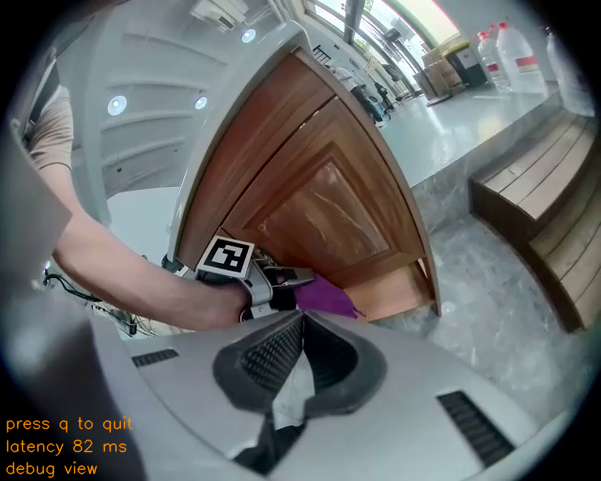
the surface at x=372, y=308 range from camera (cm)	49
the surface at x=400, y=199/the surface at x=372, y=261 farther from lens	surface at x=372, y=261
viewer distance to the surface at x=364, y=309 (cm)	51
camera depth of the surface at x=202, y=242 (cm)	31
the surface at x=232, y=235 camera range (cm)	27
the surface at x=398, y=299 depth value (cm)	44
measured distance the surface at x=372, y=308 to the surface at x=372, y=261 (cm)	34
